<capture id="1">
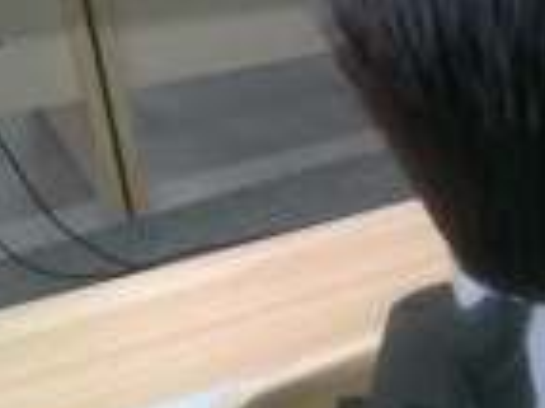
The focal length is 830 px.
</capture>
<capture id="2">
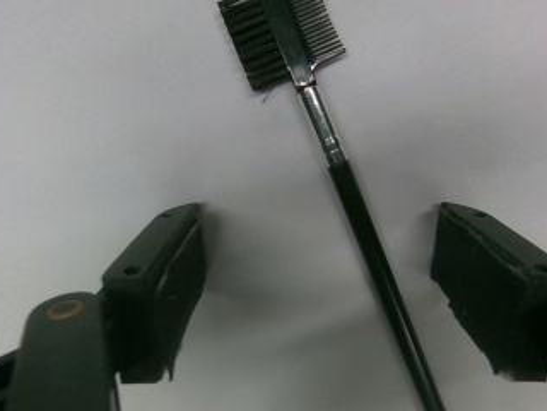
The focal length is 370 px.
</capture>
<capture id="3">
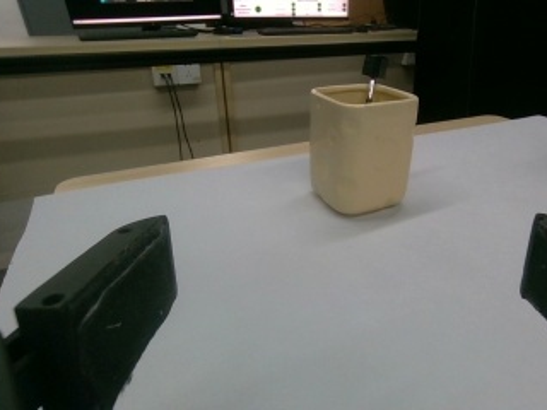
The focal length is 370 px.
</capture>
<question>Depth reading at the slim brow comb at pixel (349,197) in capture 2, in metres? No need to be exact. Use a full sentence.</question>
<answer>Looking through the camera, the slim brow comb at pixel (349,197) in capture 2 is about 0.10 metres away.</answer>
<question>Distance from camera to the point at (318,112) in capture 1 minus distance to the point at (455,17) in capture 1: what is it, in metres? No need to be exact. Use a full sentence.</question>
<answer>The range offset of the point at (318,112) in capture 1 beyond the point at (455,17) in capture 1 is 1.81 metres.</answer>
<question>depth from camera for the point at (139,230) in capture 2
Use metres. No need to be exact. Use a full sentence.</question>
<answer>The depth of the point at (139,230) in capture 2 is 0.10 metres.</answer>
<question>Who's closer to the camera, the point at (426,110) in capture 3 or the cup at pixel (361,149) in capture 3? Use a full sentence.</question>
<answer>The point at (426,110) in capture 3 and the cup at pixel (361,149) in capture 3 differ in depth, and the closer of them is the cup at pixel (361,149) in capture 3.</answer>
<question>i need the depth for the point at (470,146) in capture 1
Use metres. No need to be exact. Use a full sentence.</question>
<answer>In camera coordinates, the point at (470,146) in capture 1 has a depth of 0.07 metres.</answer>
